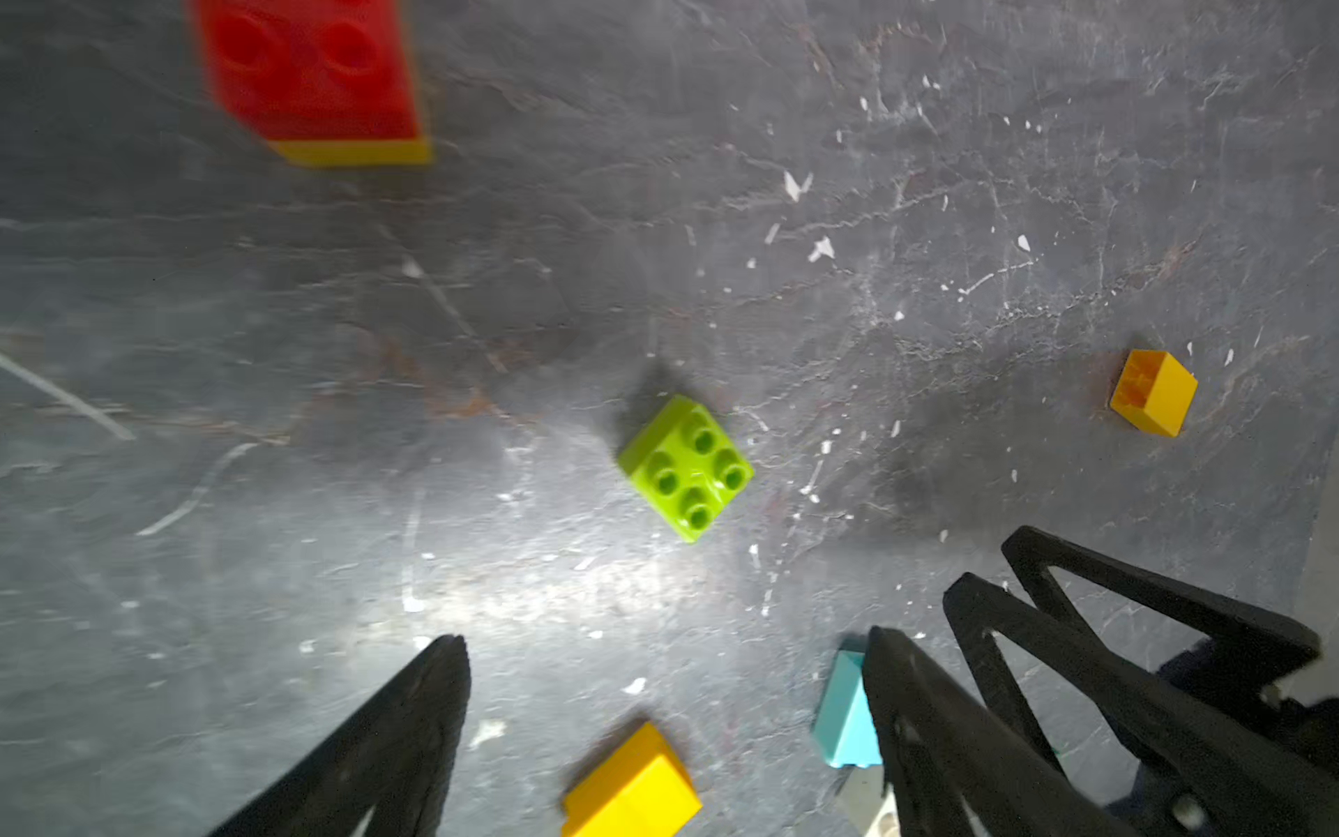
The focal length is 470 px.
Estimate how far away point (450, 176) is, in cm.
13.0
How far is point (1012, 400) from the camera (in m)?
0.225
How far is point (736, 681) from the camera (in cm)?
19.0
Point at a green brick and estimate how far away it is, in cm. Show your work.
Position in the image: (681, 460)
Edge pixels: (649, 425), (724, 506)
Size in pixels = √((724 - 649)² + (506 - 425)²) = 110 px
Real size ≈ 3.5 cm
Distance = focal length · real size / size in pixels = 470 · 3.5 / 110 = 15.0 cm
